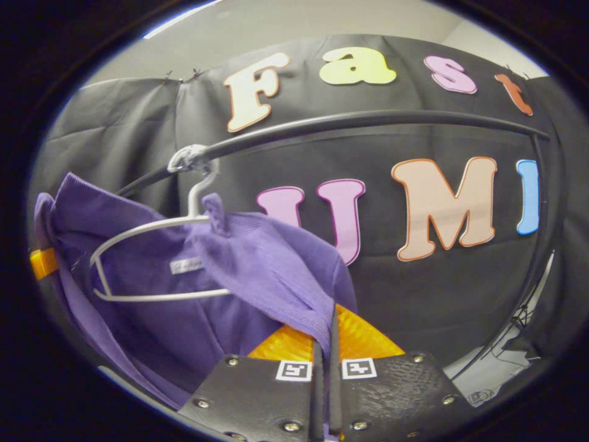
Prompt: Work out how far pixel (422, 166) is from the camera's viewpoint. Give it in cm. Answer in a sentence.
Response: The camera is separated from pixel (422, 166) by 40.6 centimetres.

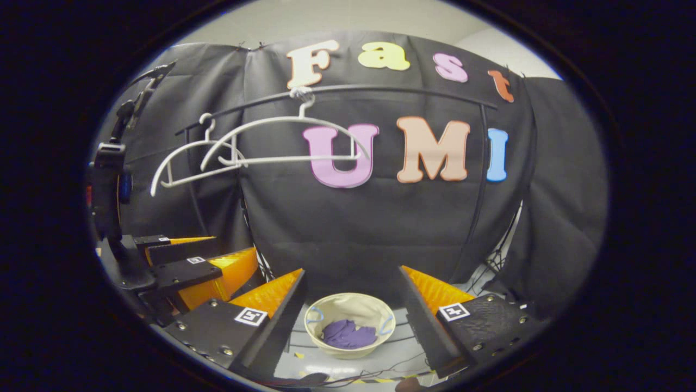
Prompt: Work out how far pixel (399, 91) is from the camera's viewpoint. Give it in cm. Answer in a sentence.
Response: The camera is separated from pixel (399, 91) by 30.9 centimetres.

